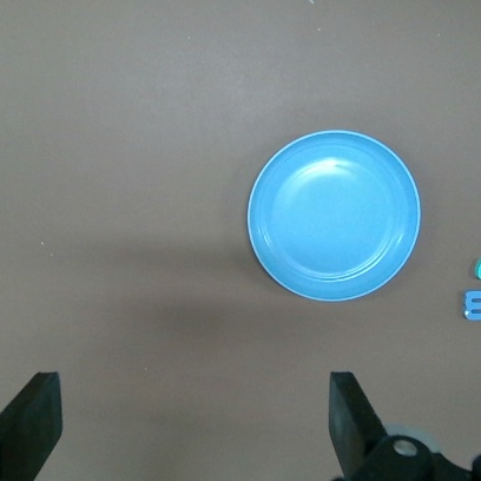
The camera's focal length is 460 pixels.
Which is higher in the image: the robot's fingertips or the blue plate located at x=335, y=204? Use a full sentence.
In the image, the blue plate located at x=335, y=204 appears higher than the robot's fingertips.
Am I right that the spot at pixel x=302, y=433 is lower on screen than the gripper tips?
Yes.
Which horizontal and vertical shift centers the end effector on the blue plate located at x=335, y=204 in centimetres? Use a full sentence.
Getting the TCP in line with the blue plate located at x=335, y=204 takes 13.8cm right and 3.7cm up.
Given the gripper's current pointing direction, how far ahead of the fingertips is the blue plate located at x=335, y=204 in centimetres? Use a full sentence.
Along the gripper's pointing direction, the blue plate located at x=335, y=204 lies ahead of the fingertips by 37.4cm.
